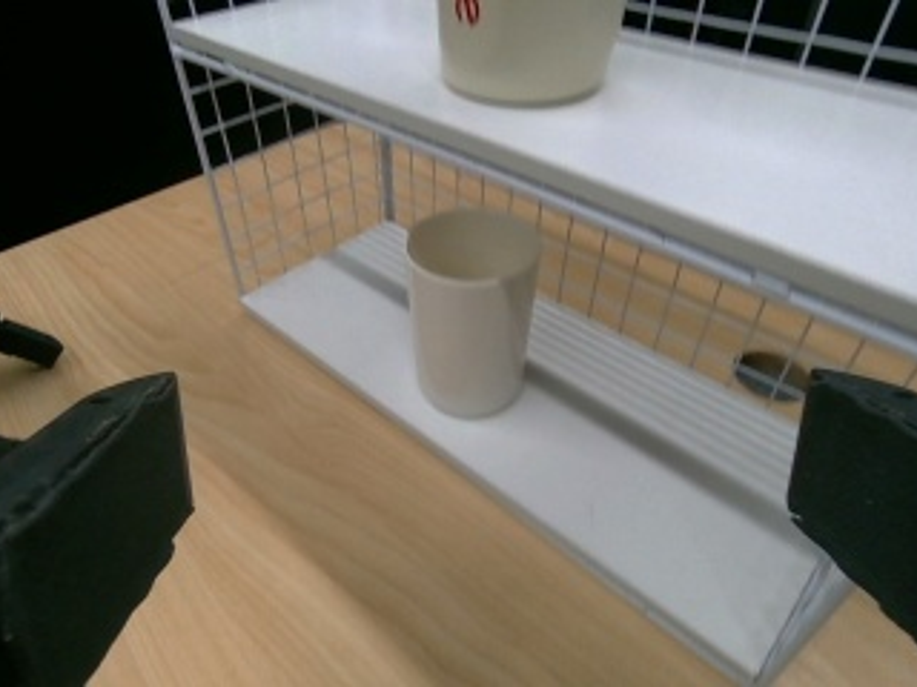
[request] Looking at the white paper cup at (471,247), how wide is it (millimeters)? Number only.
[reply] 64
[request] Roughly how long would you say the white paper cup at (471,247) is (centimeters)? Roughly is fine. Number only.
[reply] 12
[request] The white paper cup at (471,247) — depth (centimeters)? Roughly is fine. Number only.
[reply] 36
